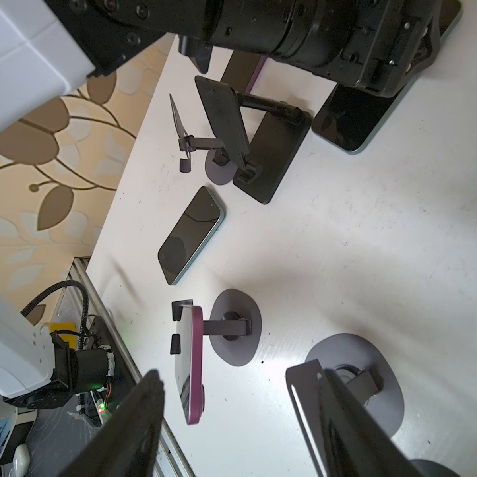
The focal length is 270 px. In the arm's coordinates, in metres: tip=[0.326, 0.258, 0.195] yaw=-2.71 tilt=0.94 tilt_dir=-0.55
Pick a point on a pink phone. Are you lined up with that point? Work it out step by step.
Pink phone: pixel (187, 351)
Going straight down, the gripper lands at: (368, 343)
Error right in the image ≈ -0.090 m
Error up in the image ≈ -0.002 m
Image right, in the arm's axes = (cos(yaw), sin(yaw)) = (cos(-2.71), sin(-2.71)) = (-0.908, -0.418)
Image up, in the arm's axes = (-sin(yaw), cos(yaw)) = (0.418, -0.908)
Move = error right × image right + error up × image up = -0.090 × (-0.908, -0.418) + (-0.002) × (0.418, -0.908) = (0.081, 0.039) m
Target = tip + move = (0.326, 0.258) + (0.081, 0.039) = (0.407, 0.297) m
Length of the move = √(0.081² + 0.039²) = 0.090 m
Lined up (within 0.02 m)? 0.090 ≥ 0.02, so no
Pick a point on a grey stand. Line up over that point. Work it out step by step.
Grey stand: pixel (232, 326)
Going straight down, the gripper lands at: (368, 343)
Error right in the image ≈ -0.140 m
Error up in the image ≈ 0.009 m
Image right, in the arm's axes = (cos(yaw), sin(yaw)) = (cos(-2.71), sin(-2.71)) = (-0.908, -0.418)
Image up, in the arm's axes = (-sin(yaw), cos(yaw)) = (0.418, -0.908)
Move = error right × image right + error up × image up = -0.140 × (-0.908, -0.418) + 0.009 × (0.418, -0.908) = (0.131, 0.050) m
Target = tip + move = (0.326, 0.258) + (0.131, 0.050) = (0.457, 0.308) m
Length of the move = √(0.131² + 0.050²) = 0.140 m
Lined up before the move (within 0.02 m)? 0.140 ≥ 0.02, so no
